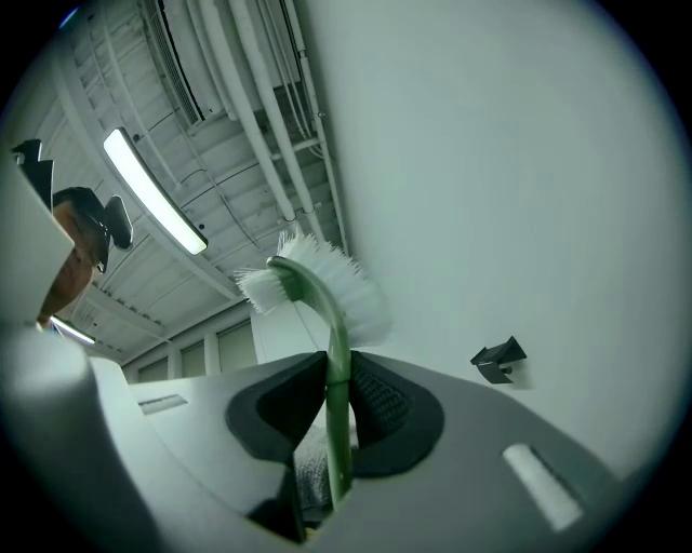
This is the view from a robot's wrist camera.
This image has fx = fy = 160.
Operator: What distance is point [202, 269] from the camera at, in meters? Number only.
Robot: 1.416
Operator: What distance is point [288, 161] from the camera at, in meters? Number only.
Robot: 0.983
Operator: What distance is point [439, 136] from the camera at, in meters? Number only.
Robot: 0.351
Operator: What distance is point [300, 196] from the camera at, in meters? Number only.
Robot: 1.221
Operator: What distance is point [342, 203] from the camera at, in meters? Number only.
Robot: 1.480
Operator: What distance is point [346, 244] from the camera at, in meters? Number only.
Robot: 1.852
